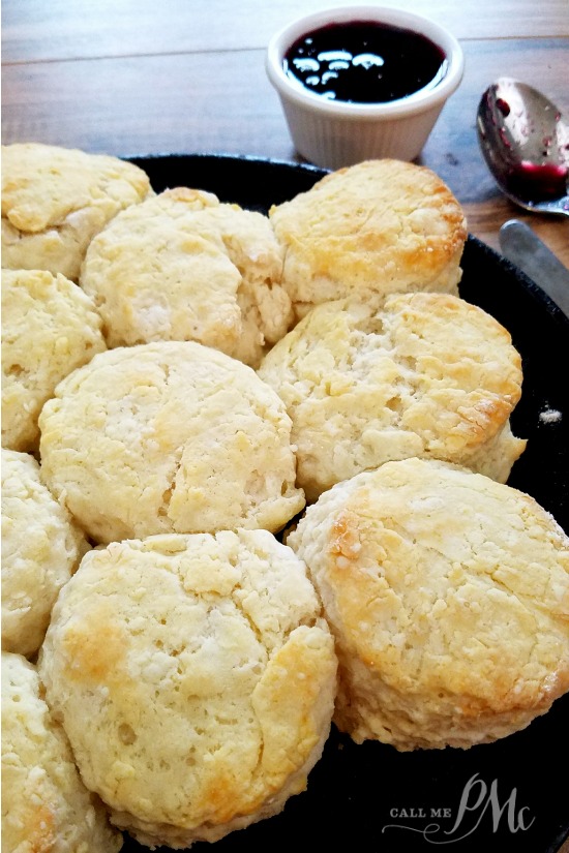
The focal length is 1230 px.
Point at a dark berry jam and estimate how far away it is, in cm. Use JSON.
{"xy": [365, 62], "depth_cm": 45.1}
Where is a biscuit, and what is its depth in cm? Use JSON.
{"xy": [192, 679], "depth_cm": 30.7}
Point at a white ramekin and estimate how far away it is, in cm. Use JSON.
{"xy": [361, 120], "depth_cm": 44.0}
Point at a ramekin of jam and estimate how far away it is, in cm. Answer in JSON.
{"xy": [363, 83], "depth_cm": 44.6}
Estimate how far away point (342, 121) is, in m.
0.44
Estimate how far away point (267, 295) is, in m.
0.37
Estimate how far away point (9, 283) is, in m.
0.36
